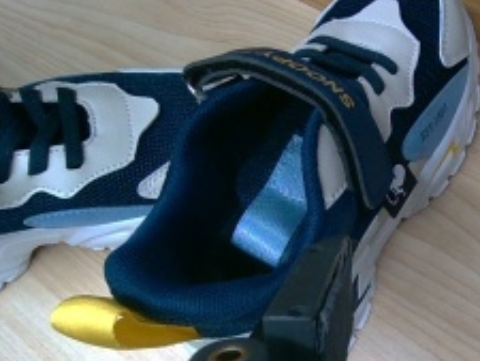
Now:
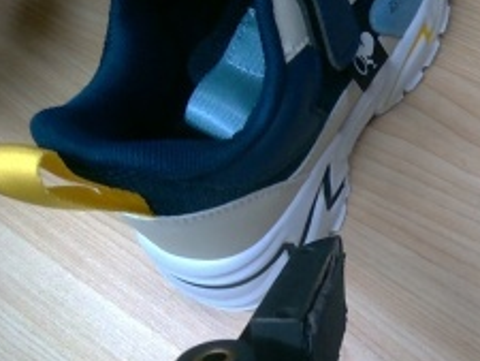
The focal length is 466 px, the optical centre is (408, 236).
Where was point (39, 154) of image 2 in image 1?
[114, 313]
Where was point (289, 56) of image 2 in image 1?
[328, 204]
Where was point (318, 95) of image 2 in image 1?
[353, 228]
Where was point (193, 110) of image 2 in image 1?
[240, 231]
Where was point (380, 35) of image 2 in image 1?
[411, 161]
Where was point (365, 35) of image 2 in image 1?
[397, 167]
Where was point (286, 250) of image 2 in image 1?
hidden
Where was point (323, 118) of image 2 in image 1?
[355, 244]
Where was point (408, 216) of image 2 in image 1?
[428, 318]
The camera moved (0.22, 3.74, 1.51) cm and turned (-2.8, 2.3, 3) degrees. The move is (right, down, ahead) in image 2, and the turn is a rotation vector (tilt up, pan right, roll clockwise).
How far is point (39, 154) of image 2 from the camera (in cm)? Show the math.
In image 1: (114, 313)
Lens distortion: too large to triangulate
Depth ≈ 10.5 cm
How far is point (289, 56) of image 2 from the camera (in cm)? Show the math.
In image 1: (328, 204)
Lens distortion: small
Without the rotation = (328, 204) rotated by (2.8, -2.3, -3) degrees = (306, 185)
Parallax in y = 185 - 56 = 129 px
Pixels from centre = 185 - 236 = -51 px
Depth = (focal length × move down - pixels from centre × move ahead) / parallax = (466 × 3.74 - (-51) × 1.51) / 129 = (1742.84 - (-77.01)) / 129 = 1819.85 / 129 = 14.1 cm
